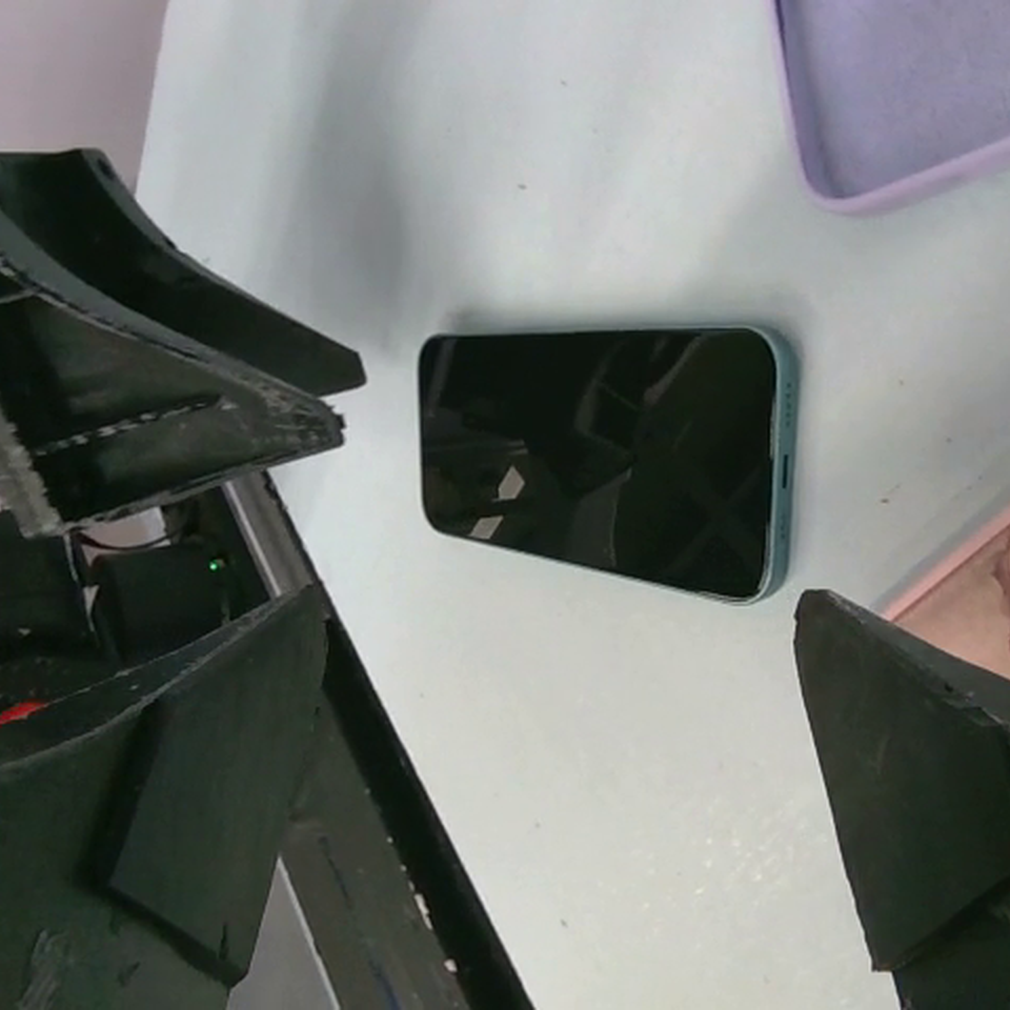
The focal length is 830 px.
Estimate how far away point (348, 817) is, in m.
0.388
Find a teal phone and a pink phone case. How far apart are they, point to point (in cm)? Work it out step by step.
Teal phone: at (630, 453), depth ≈ 23.6 cm
Pink phone case: at (985, 600), depth ≈ 17.3 cm
Gap in the image plane ≈ 7.8 cm
Depth gap = 23.6 − 17.3 = 6.3 cm
Distance = √(gap in the image plane² + depth gap²) = √(7.8² + 6.3²) = 10.0 cm
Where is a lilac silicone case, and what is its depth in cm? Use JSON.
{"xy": [920, 95], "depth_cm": 17.3}
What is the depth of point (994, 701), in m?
0.089
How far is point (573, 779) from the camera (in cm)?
27.5
